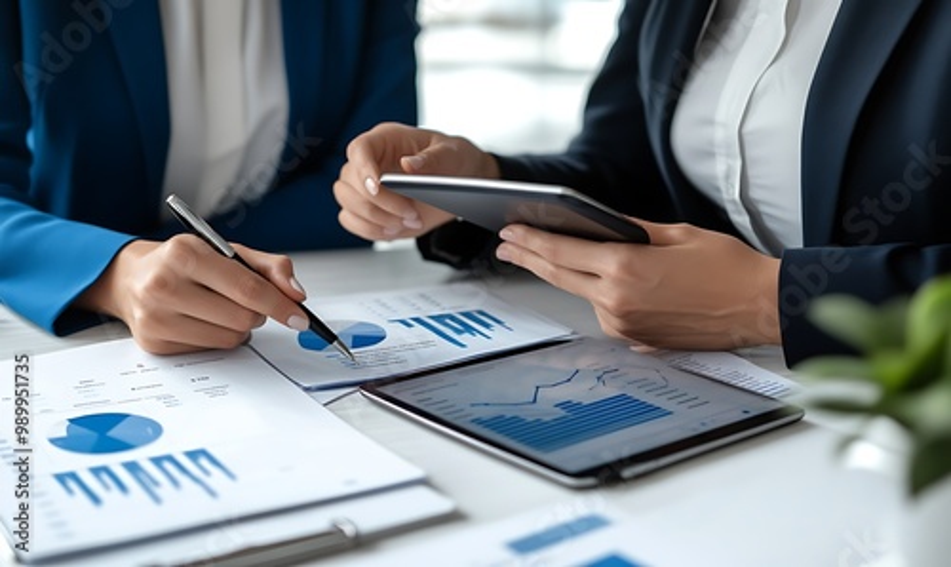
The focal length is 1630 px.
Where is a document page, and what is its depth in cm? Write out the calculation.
Pixel: (400, 333)
Edge pixels: (255, 349), (567, 330)
Apparent size = √((567 − 255)² + (349 − 330)²) = 313 px
True size ≈ 20.4 cm
Depth = focal length × true size / apparent size = 1630 × 20.4 / 313 = 106.2 cm
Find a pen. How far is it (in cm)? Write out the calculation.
Pixel: (236, 257)
Edge pixels: (168, 198), (354, 358)
Apparent size = √((354 − 168)² + (358 − 198)²) = 245 px
True size ≈ 15.4 cm
Depth = focal length × true size / apparent size = 1630 × 15.4 / 245 = 102.5 cm
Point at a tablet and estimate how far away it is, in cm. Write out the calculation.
Pixel: (582, 411)
Edge pixels: (362, 389), (795, 419)
Apparent size = √((795 − 362)² + (419 − 389)²) = 434 px
True size ≈ 24.3 cm
Depth = focal length × true size / apparent size = 1630 × 24.3 / 434 = 91.3 cm
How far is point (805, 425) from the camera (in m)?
0.912
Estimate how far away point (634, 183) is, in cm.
138.3
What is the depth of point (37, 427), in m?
0.884
